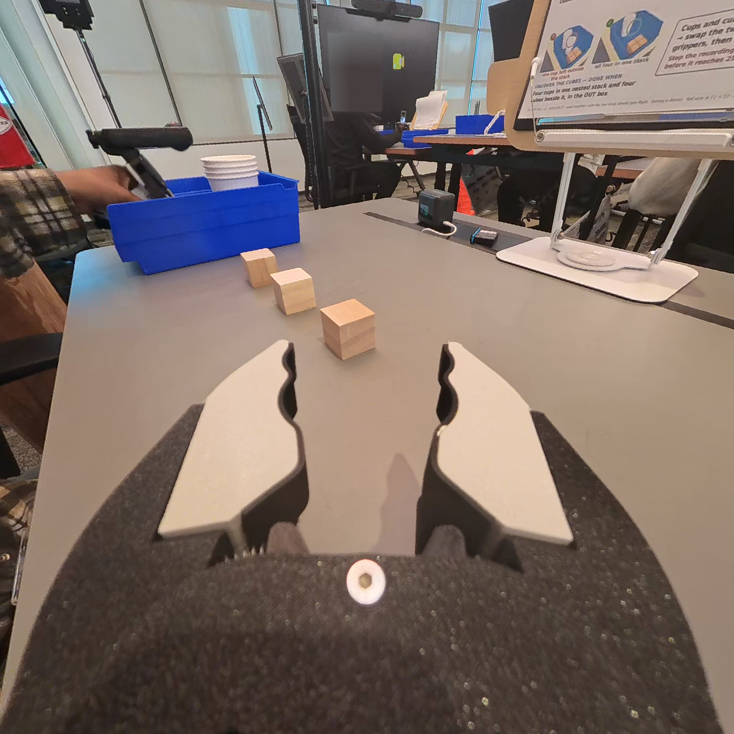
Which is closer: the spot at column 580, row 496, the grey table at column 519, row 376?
The spot at column 580, row 496
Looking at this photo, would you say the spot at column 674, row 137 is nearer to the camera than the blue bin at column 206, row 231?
Yep
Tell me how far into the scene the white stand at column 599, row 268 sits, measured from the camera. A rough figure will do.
43 cm
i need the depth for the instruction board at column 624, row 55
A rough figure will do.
33 cm
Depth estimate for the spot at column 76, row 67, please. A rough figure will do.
320 cm
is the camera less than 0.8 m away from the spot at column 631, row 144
Yep
